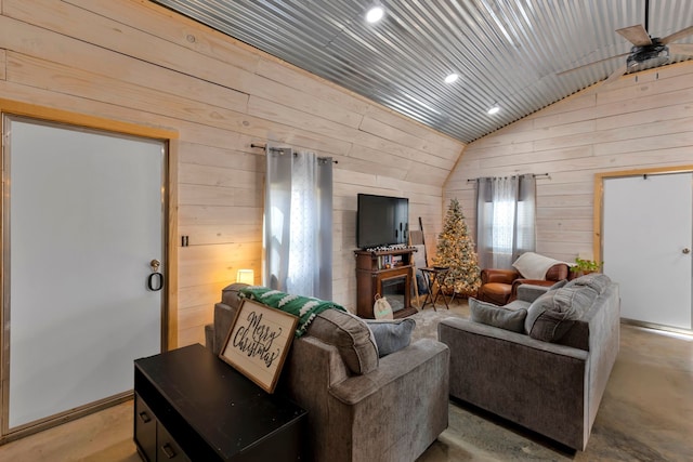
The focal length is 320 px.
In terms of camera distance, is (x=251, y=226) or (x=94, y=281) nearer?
(x=94, y=281)

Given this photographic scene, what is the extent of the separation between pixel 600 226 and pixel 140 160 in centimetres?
561

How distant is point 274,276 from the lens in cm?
325

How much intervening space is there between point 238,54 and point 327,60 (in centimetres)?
77

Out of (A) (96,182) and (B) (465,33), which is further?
(B) (465,33)

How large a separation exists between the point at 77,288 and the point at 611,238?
6023mm

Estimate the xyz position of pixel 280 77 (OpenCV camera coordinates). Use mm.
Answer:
(-600, -1409, 2891)

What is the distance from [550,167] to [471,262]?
1.92 meters

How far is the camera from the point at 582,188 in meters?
4.63

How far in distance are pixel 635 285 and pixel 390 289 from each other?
129 inches

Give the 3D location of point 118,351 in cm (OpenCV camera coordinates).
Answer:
(-174, 92, 241)

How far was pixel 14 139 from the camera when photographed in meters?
1.95

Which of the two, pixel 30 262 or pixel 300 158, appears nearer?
pixel 30 262

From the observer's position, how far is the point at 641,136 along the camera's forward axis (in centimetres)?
419

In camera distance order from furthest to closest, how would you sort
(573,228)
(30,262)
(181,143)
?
(573,228), (181,143), (30,262)

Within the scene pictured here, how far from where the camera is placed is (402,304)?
471 cm

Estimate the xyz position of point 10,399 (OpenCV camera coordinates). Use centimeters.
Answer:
(-212, 107, 199)

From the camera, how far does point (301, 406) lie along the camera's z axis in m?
1.49

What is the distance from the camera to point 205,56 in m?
2.43

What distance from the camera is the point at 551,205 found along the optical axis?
490 centimetres

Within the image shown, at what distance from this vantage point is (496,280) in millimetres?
4660

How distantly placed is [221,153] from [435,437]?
2.77 meters

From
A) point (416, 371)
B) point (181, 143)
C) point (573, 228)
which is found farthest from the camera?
point (573, 228)
